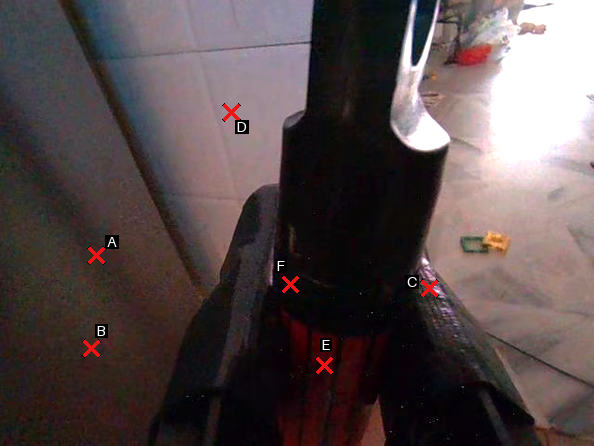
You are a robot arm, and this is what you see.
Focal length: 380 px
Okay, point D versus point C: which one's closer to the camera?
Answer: Point C
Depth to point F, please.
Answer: 0.062 m
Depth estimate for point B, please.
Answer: 0.468 m
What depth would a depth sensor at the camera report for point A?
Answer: 0.469 m
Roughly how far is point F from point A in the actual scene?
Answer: 0.478 m
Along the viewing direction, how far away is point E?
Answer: 0.066 m
